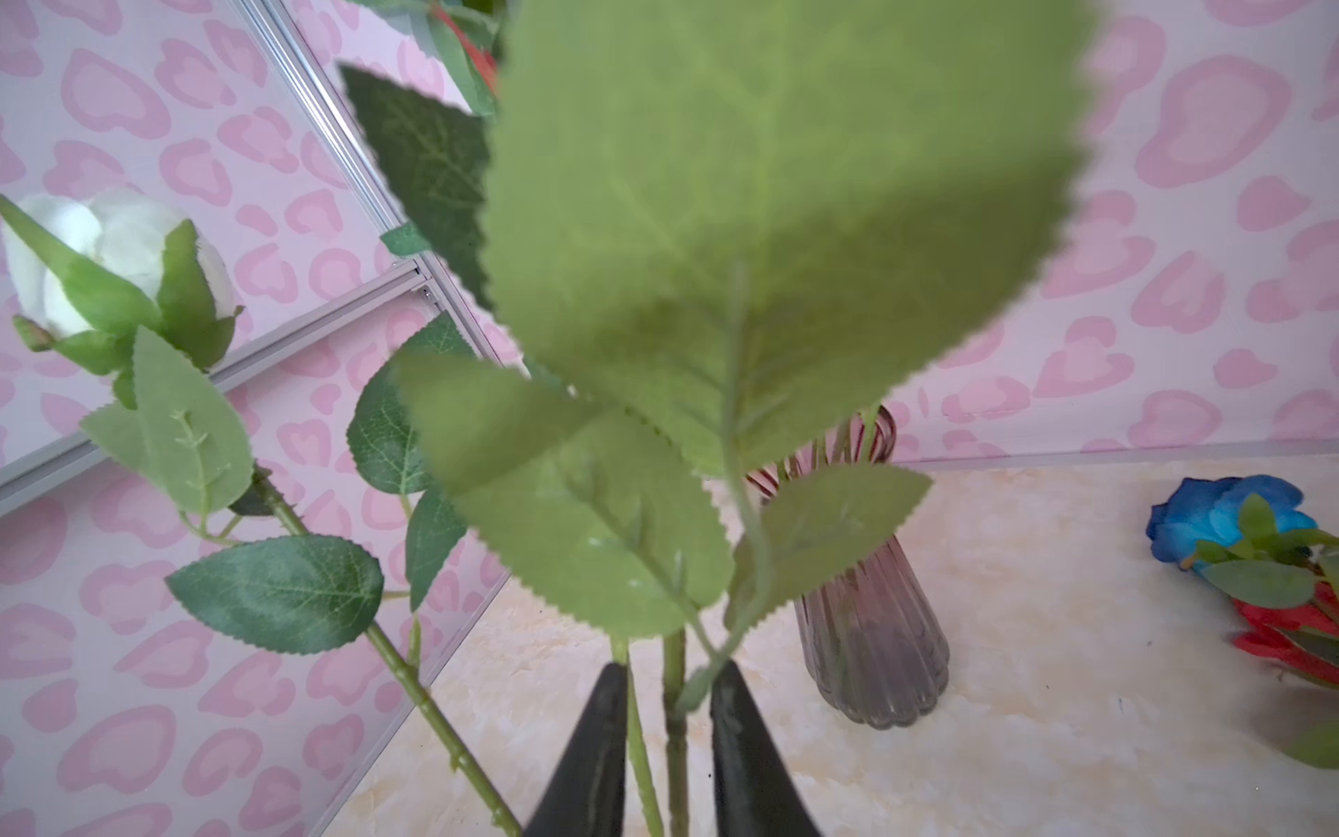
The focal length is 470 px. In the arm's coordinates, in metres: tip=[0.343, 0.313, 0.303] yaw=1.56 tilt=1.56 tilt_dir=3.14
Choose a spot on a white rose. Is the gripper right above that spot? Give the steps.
White rose: at (117, 255)
Spot straight below the gripper: (659, 687)
Gap right in the image ≈ -0.120 m
Gap up in the image ≈ 0.088 m
Image right, in the arm's axes = (cos(yaw), sin(yaw)) = (cos(1.56), sin(1.56)) = (0.011, 1.000)
Image up, in the arm's axes = (-sin(yaw), cos(yaw)) = (-1.000, 0.011)
Move = gap right × image right + gap up × image up = -0.120 × (0.011, 1.000) + 0.088 × (-1.000, 0.011) = (-0.089, -0.119) m
Target = tip + move = (0.343, 0.313) + (-0.089, -0.119) = (0.254, 0.194) m
Distance to move = √((-0.089)² + (-0.119)²) = 0.149 m
Lined up (within 0.02 m)? 0.149 ≥ 0.02, so no
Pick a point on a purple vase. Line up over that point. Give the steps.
Purple vase: at (870, 637)
Spot straight below the gripper: (659, 687)
Gap right in the image ≈ 0.051 m
Gap up in the image ≈ 0.142 m
Image right, in the arm's axes = (cos(yaw), sin(yaw)) = (cos(1.56), sin(1.56)) = (0.011, 1.000)
Image up, in the arm's axes = (-sin(yaw), cos(yaw)) = (-1.000, 0.011)
Move = gap right × image right + gap up × image up = 0.051 × (0.011, 1.000) + 0.142 × (-1.000, 0.011) = (-0.141, 0.053) m
Target = tip + move = (0.343, 0.313) + (-0.141, 0.053) = (0.202, 0.366) m
Distance to move = √((-0.141)² + 0.053²) = 0.151 m
Already lined up (within 0.02 m)? 0.151 ≥ 0.02, so no
